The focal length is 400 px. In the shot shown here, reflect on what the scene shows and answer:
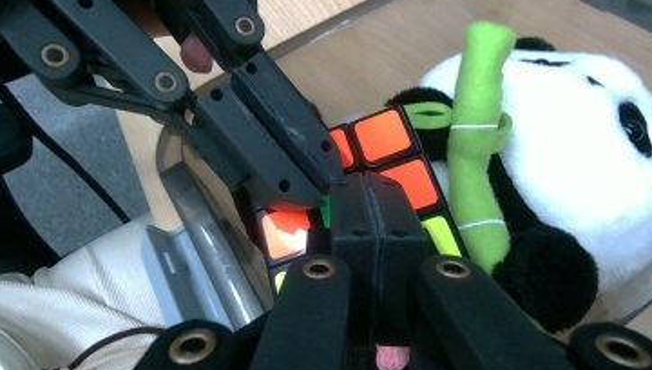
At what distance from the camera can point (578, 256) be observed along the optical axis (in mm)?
138

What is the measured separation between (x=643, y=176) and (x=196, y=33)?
7.11 inches

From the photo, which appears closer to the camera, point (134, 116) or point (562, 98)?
point (562, 98)

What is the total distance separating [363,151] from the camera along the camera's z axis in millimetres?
123

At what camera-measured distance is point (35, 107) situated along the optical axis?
134.9 cm

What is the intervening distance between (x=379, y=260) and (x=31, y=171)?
1.421 metres

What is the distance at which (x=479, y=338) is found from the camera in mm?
52

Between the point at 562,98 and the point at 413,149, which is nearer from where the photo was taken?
the point at 413,149

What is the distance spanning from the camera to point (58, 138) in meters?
1.245

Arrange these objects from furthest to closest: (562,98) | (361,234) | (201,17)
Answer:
1. (562,98)
2. (201,17)
3. (361,234)

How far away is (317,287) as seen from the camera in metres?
0.063

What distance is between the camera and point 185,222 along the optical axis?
140 millimetres

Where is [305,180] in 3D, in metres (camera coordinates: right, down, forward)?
(-0.005, -0.001, 0.103)

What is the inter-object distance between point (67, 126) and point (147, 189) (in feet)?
3.966

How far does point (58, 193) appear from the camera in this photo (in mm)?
1118

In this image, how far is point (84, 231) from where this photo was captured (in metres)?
1.038

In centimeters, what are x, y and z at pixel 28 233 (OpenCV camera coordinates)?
(-35.7, 5.8, 46.5)

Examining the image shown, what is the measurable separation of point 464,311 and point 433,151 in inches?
4.33

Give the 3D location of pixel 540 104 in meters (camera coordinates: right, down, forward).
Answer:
(0.091, -0.034, 0.168)

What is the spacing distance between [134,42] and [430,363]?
0.315ft

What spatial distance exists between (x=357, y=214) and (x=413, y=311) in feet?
0.070

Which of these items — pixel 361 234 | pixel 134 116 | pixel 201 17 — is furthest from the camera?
pixel 134 116

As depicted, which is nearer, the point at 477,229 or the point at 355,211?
the point at 355,211
